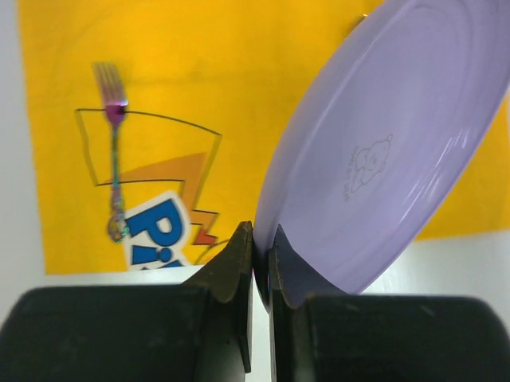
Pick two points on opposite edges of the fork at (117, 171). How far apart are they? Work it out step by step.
Real size ≈ 20.3 cm
Opposite edges: (108, 63), (123, 237)
Size in the image = √((123 - 108)² + (237 - 63)²) = 175 px
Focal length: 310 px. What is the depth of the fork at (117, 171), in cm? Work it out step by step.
Depth = focal length · real size / size in the image = 310 · 20.3 / 175 = 36.0 cm
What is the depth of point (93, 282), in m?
0.37
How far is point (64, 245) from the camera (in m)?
0.37
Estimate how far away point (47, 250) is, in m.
0.37
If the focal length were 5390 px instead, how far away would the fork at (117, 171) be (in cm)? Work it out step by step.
Depth = focal length · real size / size in the image = 5390 · 20.3 / 175 = 625.2 cm
